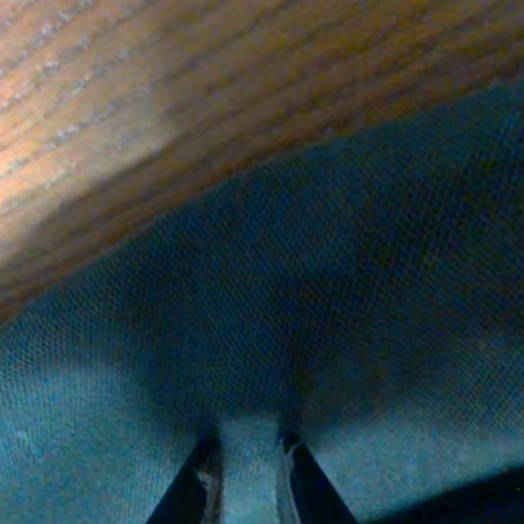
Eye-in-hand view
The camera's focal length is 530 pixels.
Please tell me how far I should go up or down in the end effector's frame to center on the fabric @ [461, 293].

1.3 inches up.

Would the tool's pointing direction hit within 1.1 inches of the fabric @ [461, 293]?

No.

